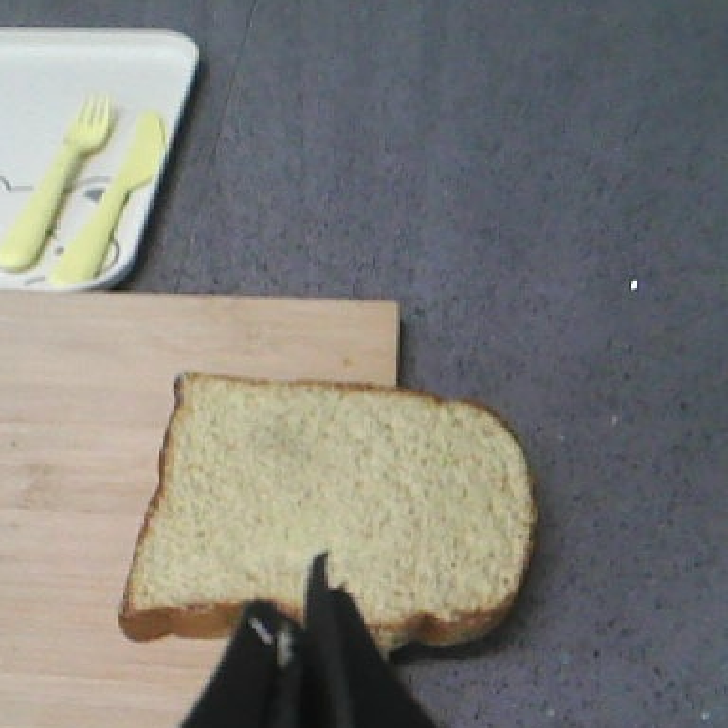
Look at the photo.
Operator: What lateral correction lines the TCP up with the bread at (395, 482)? In cm, please.
Robot: Right 3.7 centimeters
Operator: Robot self-check: advance 50 centimeters in gripper direction; still short of the bread at (395, 482)?
Robot: No
